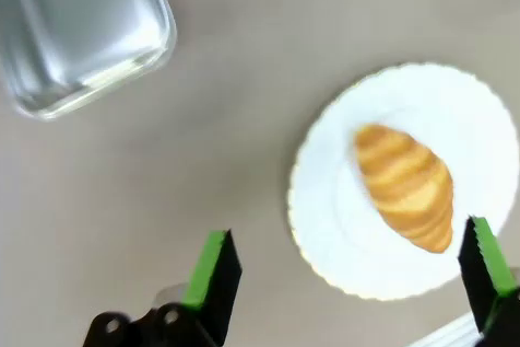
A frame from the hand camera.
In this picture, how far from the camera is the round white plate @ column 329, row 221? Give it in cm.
~32.6cm
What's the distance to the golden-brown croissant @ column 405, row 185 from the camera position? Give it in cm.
~29.9cm
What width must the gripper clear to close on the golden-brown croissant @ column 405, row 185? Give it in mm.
~68mm
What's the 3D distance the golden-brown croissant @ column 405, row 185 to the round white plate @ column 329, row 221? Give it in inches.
~2.9in
